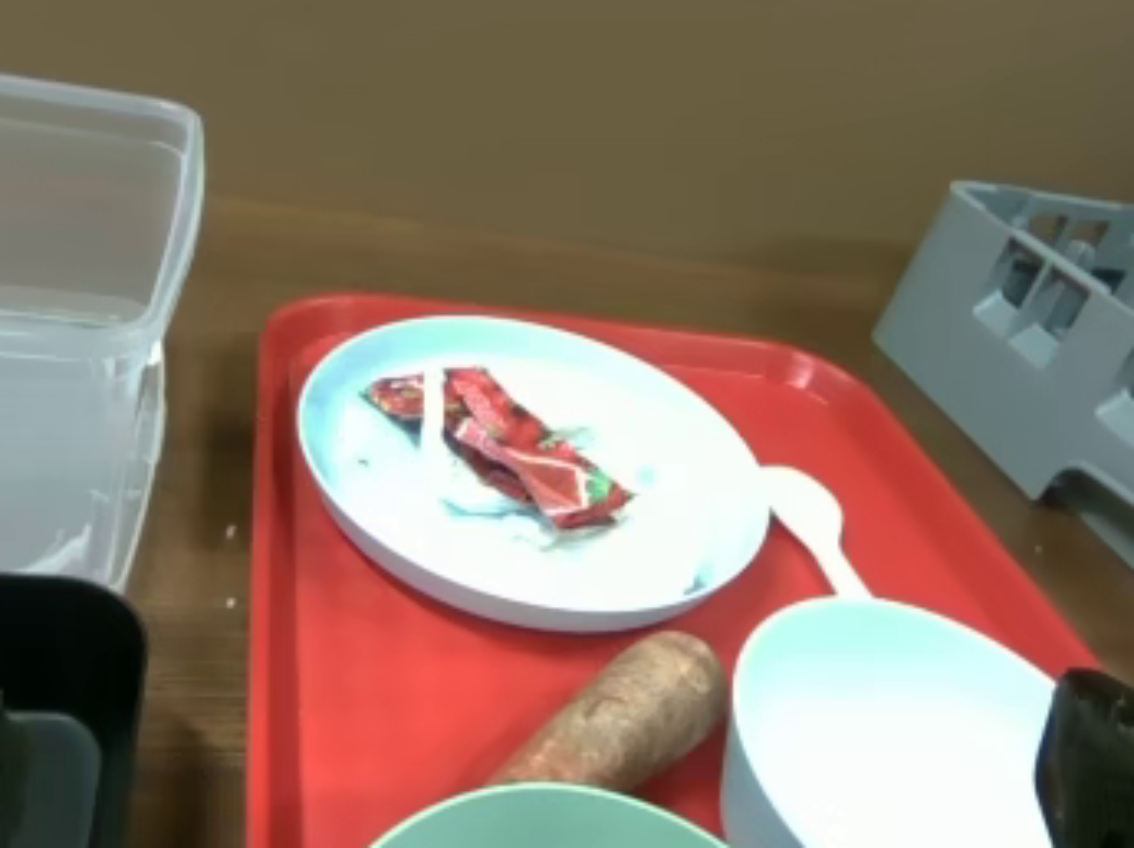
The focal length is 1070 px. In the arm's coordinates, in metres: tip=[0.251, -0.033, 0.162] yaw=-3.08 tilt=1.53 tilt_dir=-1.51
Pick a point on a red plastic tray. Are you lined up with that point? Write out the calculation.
Red plastic tray: at (409, 688)
Spot straight below the gripper: below the image
Offset right in the image ≈ 0.003 m
Offset up in the image ≈ 0.165 m
Image right, in the arm's axes = (cos(yaw), sin(yaw)) = (cos(-3.08), sin(-3.08)) = (-0.998, -0.062)
Image up, in the arm's axes = (-sin(yaw), cos(yaw)) = (0.062, -0.998)
Move = offset right * image right + offset up * image up = 0.003 * (-0.998, -0.062) + 0.165 * (0.062, -0.998) = (0.007, -0.165) m
Goal = tip + move = (0.251, -0.033) + (0.007, -0.165) = (0.258, -0.198) m
Length of the move = sqrt(0.007^2 + (-0.165)^2) = 0.165 m
Lined up (within 0.02 m)? 0.165 >= 0.02, so no
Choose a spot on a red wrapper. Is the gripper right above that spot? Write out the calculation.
Red wrapper: at (524, 461)
Spot straight below the gripper: below the image
Offset right in the image ≈ 0.031 m
Offset up in the image ≈ 0.252 m
Image right, in the arm's axes = (cos(yaw), sin(yaw)) = (cos(-3.08), sin(-3.08)) = (-0.998, -0.062)
Image up, in the arm's axes = (-sin(yaw), cos(yaw)) = (0.062, -0.998)
Move = offset right * image right + offset up * image up = 0.031 * (-0.998, -0.062) + 0.252 * (0.062, -0.998) = (-0.015, -0.253) m
Goal = tip + move = (0.251, -0.033) + (-0.015, -0.253) = (0.236, -0.286) m
Length of the move = sqrt((-0.015)^2 + (-0.253)^2) = 0.253 m
Lined up (within 0.02 m)? 0.253 >= 0.02, so no
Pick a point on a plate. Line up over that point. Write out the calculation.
Plate: at (606, 580)
Spot straight below the gripper: below the image
Offset right in the image ≈ 0.067 m
Offset up in the image ≈ 0.224 m
Image right, in the arm's axes = (cos(yaw), sin(yaw)) = (cos(-3.08), sin(-3.08)) = (-0.998, -0.062)
Image up, in the arm's axes = (-sin(yaw), cos(yaw)) = (0.062, -0.998)
Move = offset right * image right + offset up * image up = 0.067 * (-0.998, -0.062) + 0.224 * (0.062, -0.998) = (-0.053, -0.228) m
Goal = tip + move = (0.251, -0.033) + (-0.053, -0.228) = (0.198, -0.261) m
Length of the move = sqrt((-0.053)^2 + (-0.228)^2) = 0.234 m
Lined up before the move (within 0.02 m)? 0.234 >= 0.02, so no
